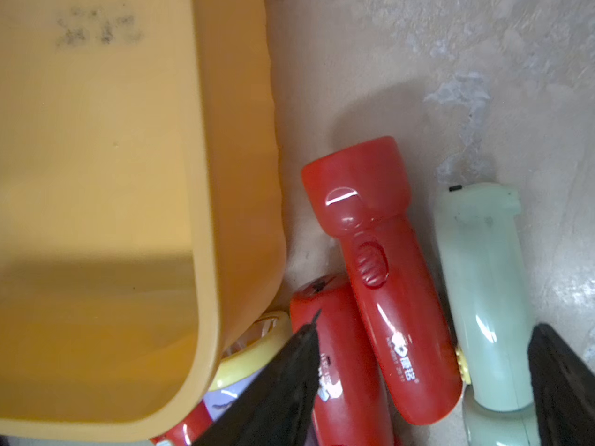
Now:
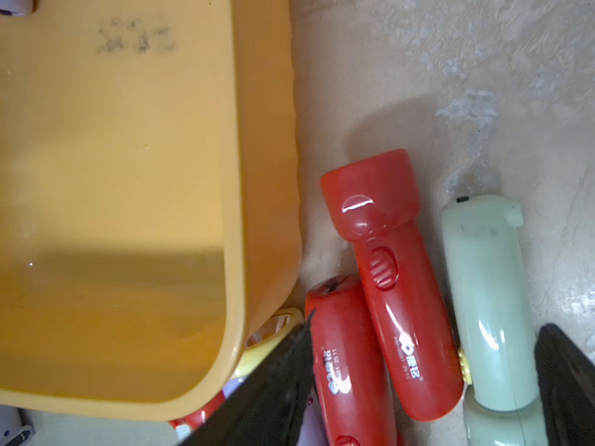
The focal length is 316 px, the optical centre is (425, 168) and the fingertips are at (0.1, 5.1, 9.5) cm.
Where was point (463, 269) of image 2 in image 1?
[458, 263]
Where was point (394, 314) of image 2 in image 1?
[386, 313]
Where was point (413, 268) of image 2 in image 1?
[405, 263]
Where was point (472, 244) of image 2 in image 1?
[467, 236]
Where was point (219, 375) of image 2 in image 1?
[195, 387]
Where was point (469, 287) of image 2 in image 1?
[465, 282]
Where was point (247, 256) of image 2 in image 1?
[219, 260]
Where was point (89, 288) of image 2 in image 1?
[60, 300]
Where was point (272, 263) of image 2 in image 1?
[252, 265]
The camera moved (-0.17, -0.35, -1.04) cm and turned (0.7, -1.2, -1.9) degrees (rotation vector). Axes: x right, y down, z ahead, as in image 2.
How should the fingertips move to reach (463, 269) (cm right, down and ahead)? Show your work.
Same point in image 1: (458, 263)
Lens distortion: small
Without the rotation = (458, 263) rotated by (-0.7, 1.2, 1.9) degrees = (462, 269)
Shift in x = 462 - 463 = -1 px, too small to triangulate
Depth: about 14.5 cm
Right of the camera: about 1.8 cm
Down from the camera: about 4.3 cm
Offset = (right, down, depth) - fingertips = (1.8, 4.3, 14.5) - (0.1, 5.1, 9.5) = (1.7, -0.8, 5.0) cm
Is that point where the fingertips would close? no
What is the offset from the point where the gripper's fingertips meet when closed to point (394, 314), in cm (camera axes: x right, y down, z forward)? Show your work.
Same point in image 1: (386, 313)
Lens distortion: small
Without the rotation = (386, 313) rotated by (-0.7, 1.2, 1.9) degrees = (388, 316)
Shift in x = 388 - 394 = -6 px, too small to triangulate
Depth: about 14.8 cm
Right of the camera: about -1.4 cm
Down from the camera: about 6.4 cm
Offset = (right, down, depth) - fingertips = (-1.4, 6.4, 14.8) - (0.1, 5.1, 9.5) = (-1.5, 1.3, 5.3) cm
Is that point where the fingertips would close? no
